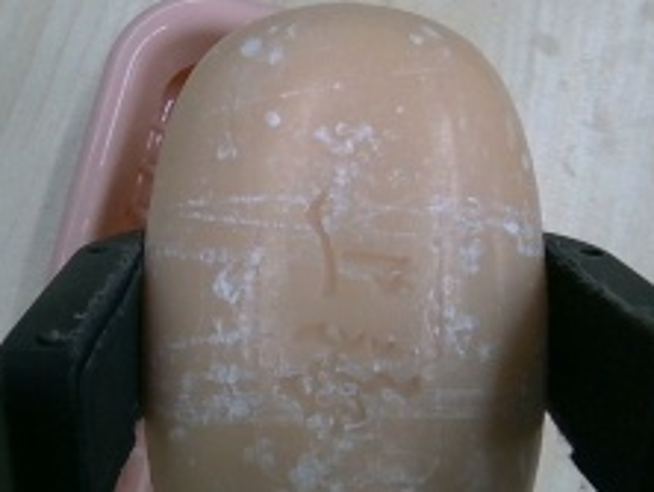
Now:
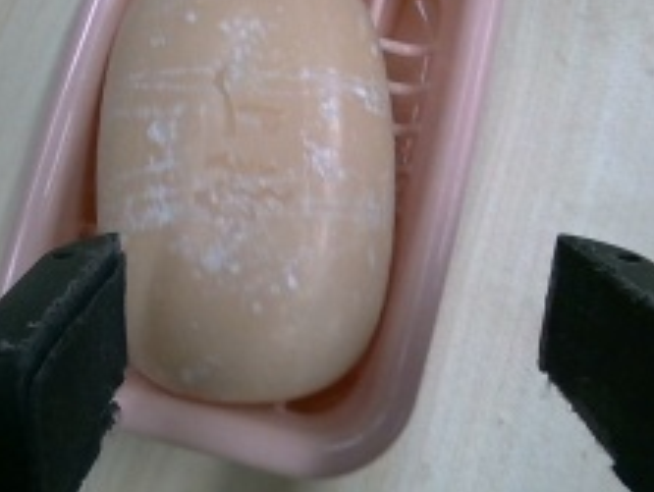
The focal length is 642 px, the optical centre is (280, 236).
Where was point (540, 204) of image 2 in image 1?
hidden
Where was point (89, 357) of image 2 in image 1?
on the gripper
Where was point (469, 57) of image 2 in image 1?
hidden
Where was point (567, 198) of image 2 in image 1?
hidden
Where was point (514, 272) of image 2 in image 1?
hidden
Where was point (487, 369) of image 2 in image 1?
out of view
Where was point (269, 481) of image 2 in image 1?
out of view
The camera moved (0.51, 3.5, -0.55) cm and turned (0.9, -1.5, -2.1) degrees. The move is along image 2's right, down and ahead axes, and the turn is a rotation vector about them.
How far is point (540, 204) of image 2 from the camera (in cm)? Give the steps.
Same point in image 1: hidden, so can't triangulate
Estimated depth ~ 16.2 cm
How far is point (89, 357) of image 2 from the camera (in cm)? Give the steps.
Same point in image 1: it moves with the camera, so can't triangulate
Estimated depth ~ 8.0 cm
